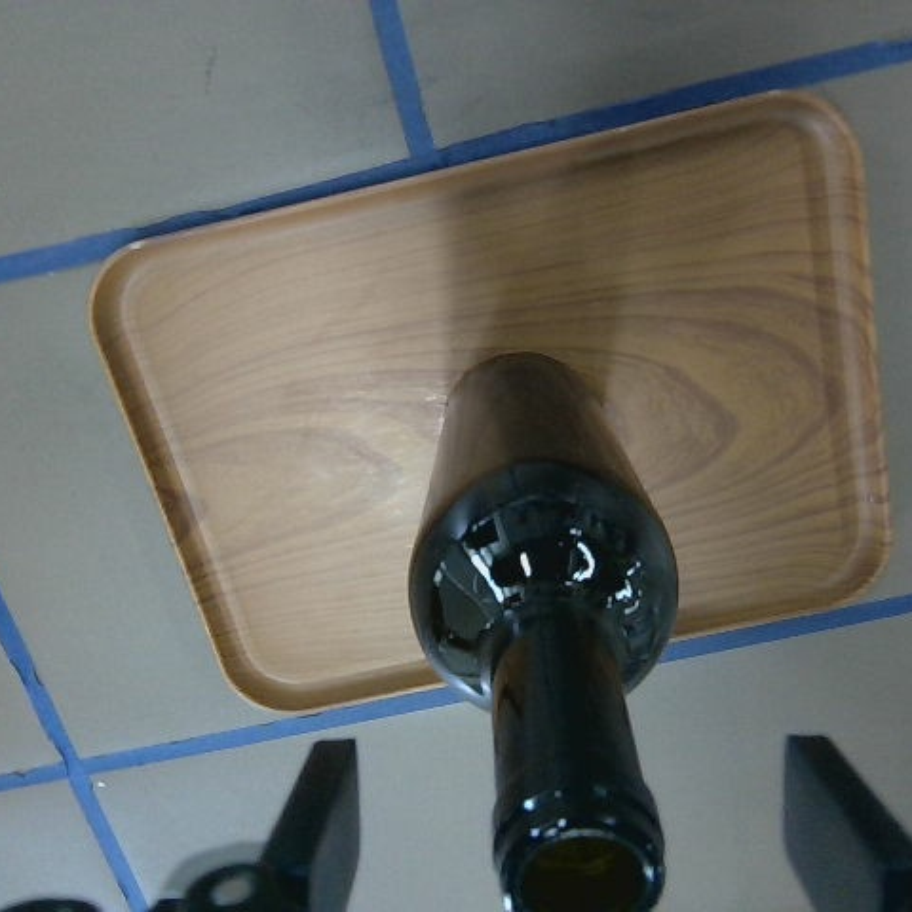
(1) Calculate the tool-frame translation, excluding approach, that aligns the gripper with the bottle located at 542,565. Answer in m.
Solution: left: 0.003; up: 0.026
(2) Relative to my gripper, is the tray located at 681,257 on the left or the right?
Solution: right
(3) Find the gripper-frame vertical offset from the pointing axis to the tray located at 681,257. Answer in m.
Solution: up: 0.116
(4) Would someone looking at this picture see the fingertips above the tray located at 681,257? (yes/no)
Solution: No
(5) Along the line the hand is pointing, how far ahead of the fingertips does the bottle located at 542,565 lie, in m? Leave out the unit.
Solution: 0.053
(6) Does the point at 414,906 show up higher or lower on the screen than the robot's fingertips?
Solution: Lower
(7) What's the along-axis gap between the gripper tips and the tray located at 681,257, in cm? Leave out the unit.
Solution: 21.2
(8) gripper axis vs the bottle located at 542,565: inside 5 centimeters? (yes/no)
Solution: Yes
